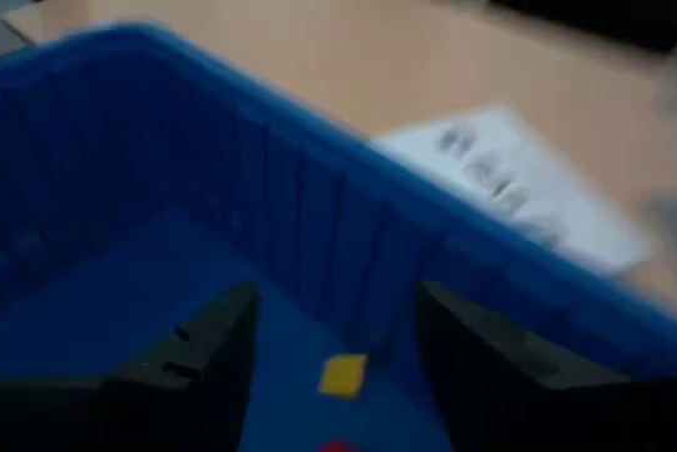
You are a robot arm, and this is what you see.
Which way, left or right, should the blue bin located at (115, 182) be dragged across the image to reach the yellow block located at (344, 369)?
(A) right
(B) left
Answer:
A
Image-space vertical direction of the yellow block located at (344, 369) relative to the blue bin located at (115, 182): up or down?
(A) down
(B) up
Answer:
A
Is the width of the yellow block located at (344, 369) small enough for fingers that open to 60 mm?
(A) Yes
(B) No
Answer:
A
